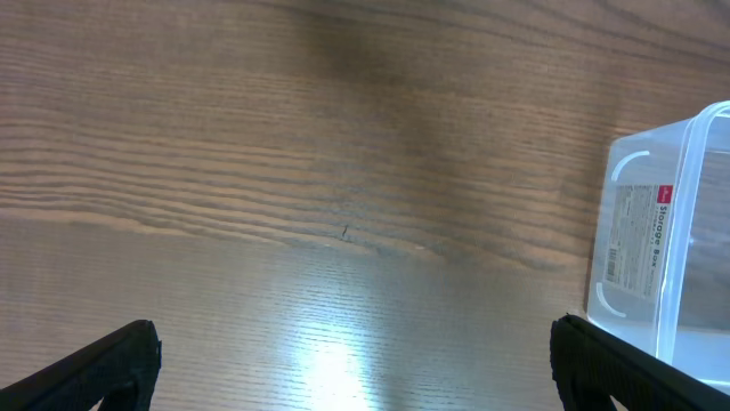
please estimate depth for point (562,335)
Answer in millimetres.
about 89 millimetres

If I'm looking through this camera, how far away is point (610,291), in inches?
about 11 inches

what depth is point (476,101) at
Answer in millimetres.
about 315 millimetres

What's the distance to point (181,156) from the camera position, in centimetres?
about 31 centimetres

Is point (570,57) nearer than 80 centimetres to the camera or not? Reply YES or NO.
YES

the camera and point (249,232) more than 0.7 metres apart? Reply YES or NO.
NO

